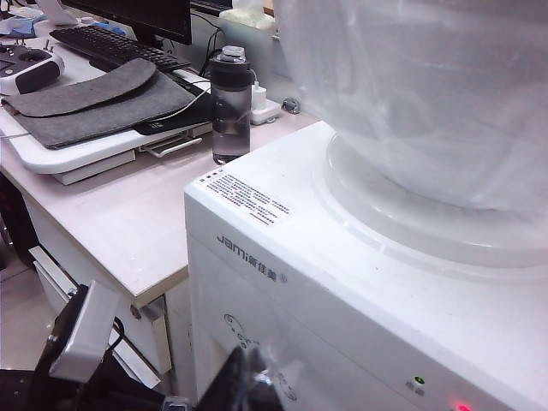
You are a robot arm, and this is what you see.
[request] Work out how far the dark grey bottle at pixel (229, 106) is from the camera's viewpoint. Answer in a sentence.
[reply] Seen from the camera, the dark grey bottle at pixel (229, 106) lies at a depth of 66.3cm.
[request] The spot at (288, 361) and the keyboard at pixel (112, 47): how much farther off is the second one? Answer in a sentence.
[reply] The depth of the keyboard at pixel (112, 47) exceeds that of the spot at (288, 361) by 69.0cm.
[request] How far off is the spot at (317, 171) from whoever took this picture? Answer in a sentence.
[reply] In camera coordinates, the spot at (317, 171) has a depth of 32.1cm.
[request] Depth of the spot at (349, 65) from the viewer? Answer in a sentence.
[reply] The camera sees the spot at (349, 65) at a depth of 20.2cm.
